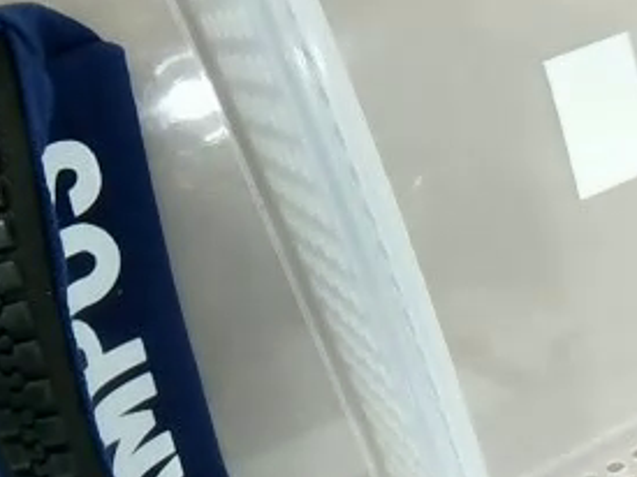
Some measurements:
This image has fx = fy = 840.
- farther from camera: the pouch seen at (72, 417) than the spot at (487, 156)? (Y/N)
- N
